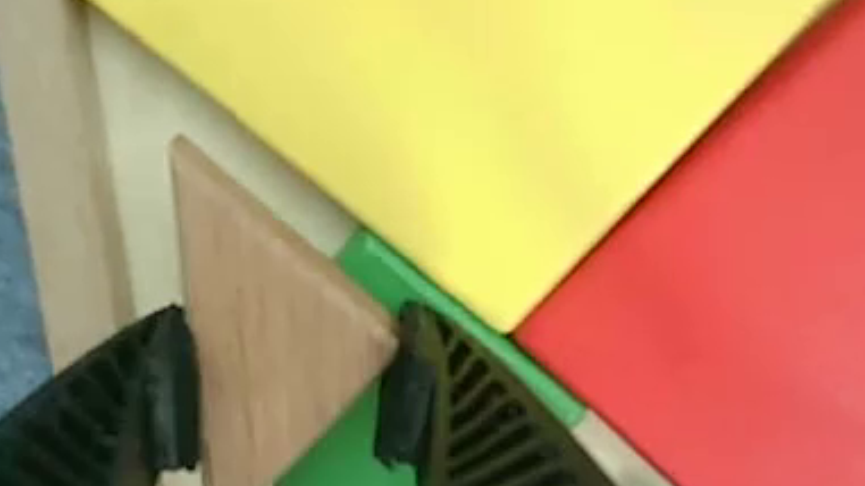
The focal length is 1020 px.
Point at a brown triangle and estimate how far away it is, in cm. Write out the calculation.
Pixel: (289, 334)
Opposite edges: (195, 339), (389, 320)
Size in the image = sqrt((389 - 195)^2 + (339 - 320)^2) = 195 px
True size ≈ 2.2 cm
Depth = focal length * true size / size in the image = 1020 * 2.2 / 195 = 11.5 cm
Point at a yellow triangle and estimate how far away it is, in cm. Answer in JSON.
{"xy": [486, 85], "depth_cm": 11.8}
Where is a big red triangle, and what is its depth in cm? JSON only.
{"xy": [754, 328], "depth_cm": 12.0}
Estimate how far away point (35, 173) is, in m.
0.130
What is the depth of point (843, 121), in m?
0.113
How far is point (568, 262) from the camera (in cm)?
12.1
